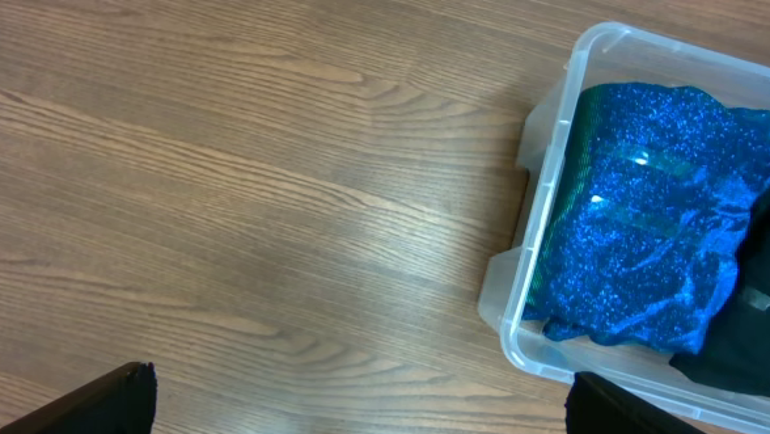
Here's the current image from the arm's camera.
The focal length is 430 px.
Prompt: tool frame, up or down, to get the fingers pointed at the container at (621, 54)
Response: up

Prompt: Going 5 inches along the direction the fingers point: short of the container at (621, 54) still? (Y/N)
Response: Y

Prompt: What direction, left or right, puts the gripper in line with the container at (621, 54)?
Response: right

